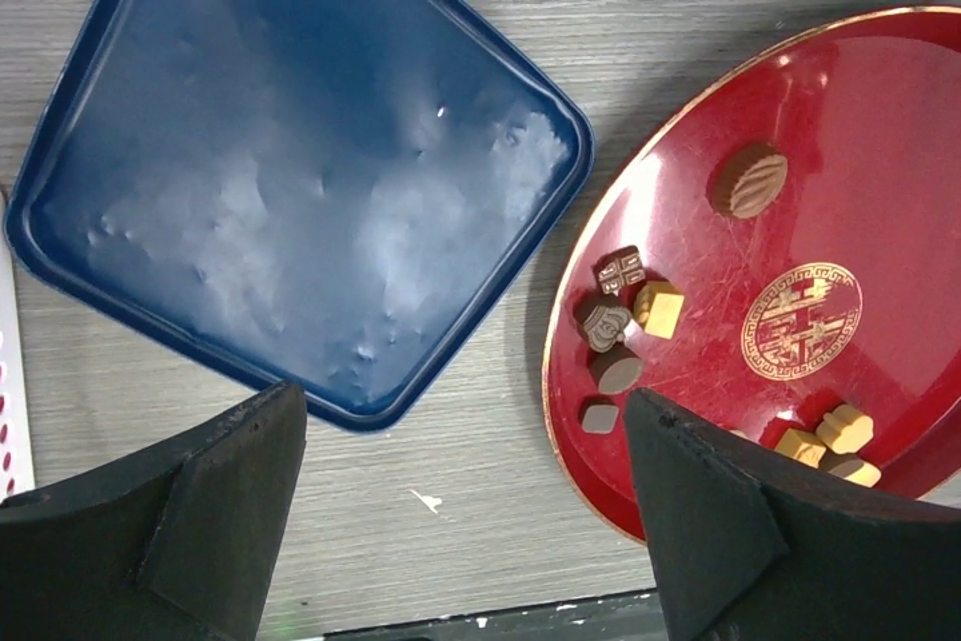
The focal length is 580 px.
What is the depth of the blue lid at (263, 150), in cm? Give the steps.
Actual span ≈ 19.5 cm
Edges: (70, 59), (518, 270)
Span in the image = √((518 - 70)² + (270 - 59)²) = 495 px
Depth = focal length · actual span / span in the image = 580 · 19.5 / 495 = 22.8 cm
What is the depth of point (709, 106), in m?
0.26
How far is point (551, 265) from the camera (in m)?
0.28
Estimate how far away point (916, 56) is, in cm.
25.8
